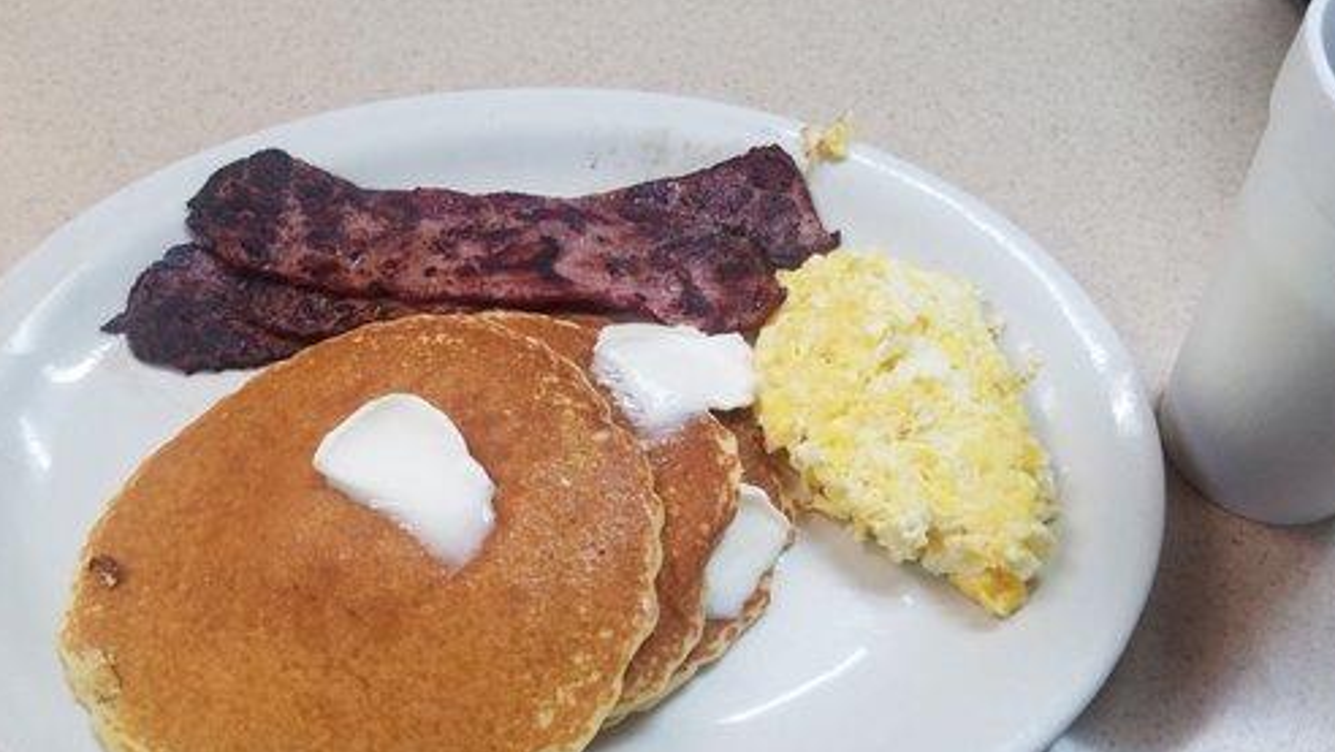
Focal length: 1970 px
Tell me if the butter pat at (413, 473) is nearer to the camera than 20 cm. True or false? false
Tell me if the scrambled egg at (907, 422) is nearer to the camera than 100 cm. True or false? true
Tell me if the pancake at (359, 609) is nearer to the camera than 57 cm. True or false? true
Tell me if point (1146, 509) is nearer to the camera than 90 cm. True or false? true
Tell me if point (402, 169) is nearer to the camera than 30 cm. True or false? false
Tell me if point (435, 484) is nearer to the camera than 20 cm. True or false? false
